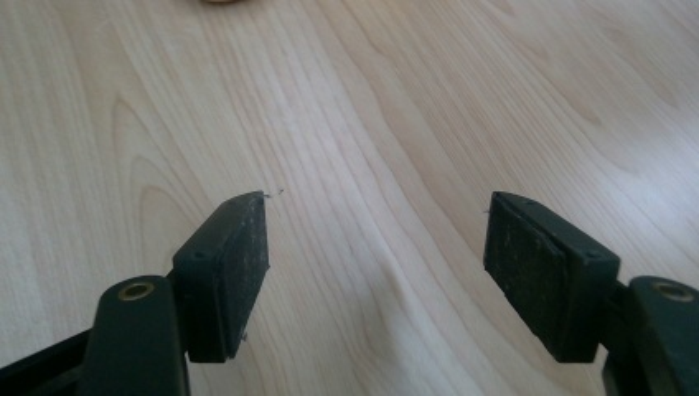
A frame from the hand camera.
I want to know how far the spot at pixel <340, 142> is from the camera.
A: 17.0 cm
B: 8.1 cm
C: 35.7 cm
D: 3.9 cm
Answer: A
I want to know how far the spot at pixel <473, 236> is from the camera.
A: 16.3 cm
B: 9.7 cm
Answer: A
I want to know how far the spot at pixel <653, 240> is from the camera.
A: 38.1 cm
B: 17.5 cm
C: 181.7 cm
D: 83.2 cm
Answer: B
I want to know how far the spot at pixel <164, 212> is from the camera.
A: 8.5 cm
B: 14.8 cm
Answer: B
I want to know how far the spot at pixel <327, 104> is from the camera.
A: 35.5 cm
B: 17.7 cm
Answer: B
I want to know how far the spot at pixel <488, 180> is from the camera.
A: 8.2 cm
B: 17.4 cm
C: 37.1 cm
Answer: B
depth from camera for the spot at pixel <348, 83>
A: 18.3 cm
B: 34.2 cm
Answer: A
Estimate, in the real 3D scene, the distance from the spot at pixel <488, 180> to the spot at pixel <473, 236>.
A: 3.1 cm
B: 6.2 cm
Answer: A
